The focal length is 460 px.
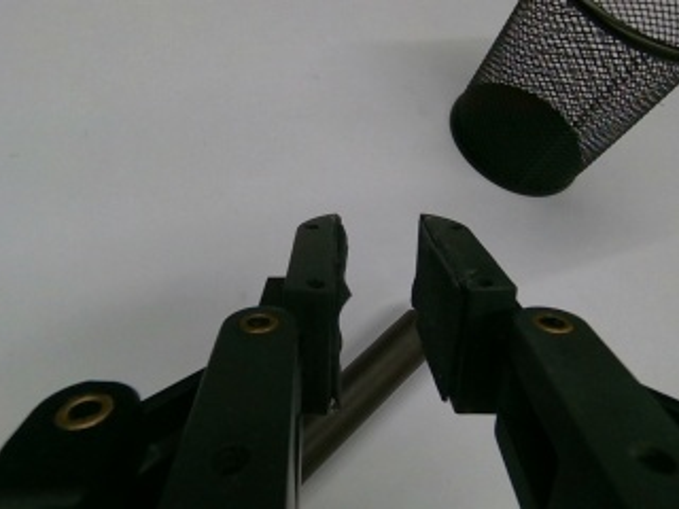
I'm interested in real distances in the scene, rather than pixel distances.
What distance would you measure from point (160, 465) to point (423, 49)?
29.6 centimetres

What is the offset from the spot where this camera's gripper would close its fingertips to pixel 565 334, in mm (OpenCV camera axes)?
(23, 10, -41)

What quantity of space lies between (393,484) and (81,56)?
0.802 ft

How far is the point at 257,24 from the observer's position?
0.893 ft

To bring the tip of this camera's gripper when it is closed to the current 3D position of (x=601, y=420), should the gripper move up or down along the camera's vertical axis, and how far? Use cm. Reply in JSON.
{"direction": "down", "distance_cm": 1.8}

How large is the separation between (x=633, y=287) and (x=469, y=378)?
8.19 inches

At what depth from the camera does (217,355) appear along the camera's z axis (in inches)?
2.67

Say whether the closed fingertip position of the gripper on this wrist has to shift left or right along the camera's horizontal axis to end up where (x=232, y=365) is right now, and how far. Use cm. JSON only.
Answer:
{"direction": "left", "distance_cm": 2.7}

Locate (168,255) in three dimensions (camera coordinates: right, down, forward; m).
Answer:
(-0.070, 0.000, 0.190)

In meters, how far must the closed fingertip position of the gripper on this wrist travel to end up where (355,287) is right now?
0.094

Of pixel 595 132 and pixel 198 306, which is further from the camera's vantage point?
pixel 595 132

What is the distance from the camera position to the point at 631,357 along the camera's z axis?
8.68 inches

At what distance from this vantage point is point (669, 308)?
24.1 centimetres

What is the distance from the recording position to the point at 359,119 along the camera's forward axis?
0.254 m

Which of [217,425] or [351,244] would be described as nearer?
[217,425]

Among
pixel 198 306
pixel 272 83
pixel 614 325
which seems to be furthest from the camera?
pixel 272 83

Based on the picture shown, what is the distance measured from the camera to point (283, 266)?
0.659 ft

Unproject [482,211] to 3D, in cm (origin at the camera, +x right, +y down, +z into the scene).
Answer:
(7.6, -2.3, 24.3)

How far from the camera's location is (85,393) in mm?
62

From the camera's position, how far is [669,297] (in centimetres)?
24.5

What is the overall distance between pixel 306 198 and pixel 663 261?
205 millimetres

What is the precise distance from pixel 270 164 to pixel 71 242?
93 millimetres

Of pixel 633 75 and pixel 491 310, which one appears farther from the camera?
pixel 633 75

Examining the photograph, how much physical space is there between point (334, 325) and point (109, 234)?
5.60 inches

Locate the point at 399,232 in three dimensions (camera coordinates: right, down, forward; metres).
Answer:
(0.029, -0.011, 0.224)

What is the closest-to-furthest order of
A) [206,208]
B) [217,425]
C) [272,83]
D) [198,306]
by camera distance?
1. [217,425]
2. [198,306]
3. [206,208]
4. [272,83]

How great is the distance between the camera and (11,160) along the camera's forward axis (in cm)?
19.5
